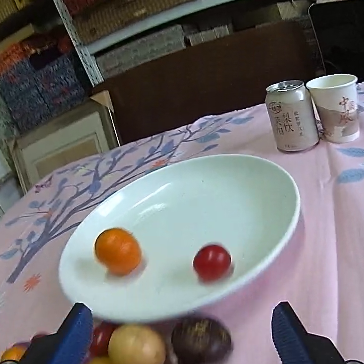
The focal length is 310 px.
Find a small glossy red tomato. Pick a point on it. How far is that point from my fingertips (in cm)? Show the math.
Where the fingertips would meet: at (186, 312), depth ≈ 12.9 cm
Small glossy red tomato: at (212, 262), depth ≈ 24.9 cm
Forward = object depth − fingertip depth = 24.9 − 12.9 = 12.0 cm
Right of the fingertips ≈ 2.2 cm
Down from the fingertips ≈ -0.8 cm
Straight-line distance = √(forward² + right² + down²) = √(12.0² + 2.2² + (-0.8)²) = 12.2 cm
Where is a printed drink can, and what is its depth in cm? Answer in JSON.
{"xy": [291, 117], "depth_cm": 37.0}
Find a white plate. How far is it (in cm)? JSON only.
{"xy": [262, 182], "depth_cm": 33.4}
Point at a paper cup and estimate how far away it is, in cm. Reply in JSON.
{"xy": [336, 108], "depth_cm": 34.4}
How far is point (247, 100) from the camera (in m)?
1.091
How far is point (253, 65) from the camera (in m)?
1.013
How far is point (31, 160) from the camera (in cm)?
141.5
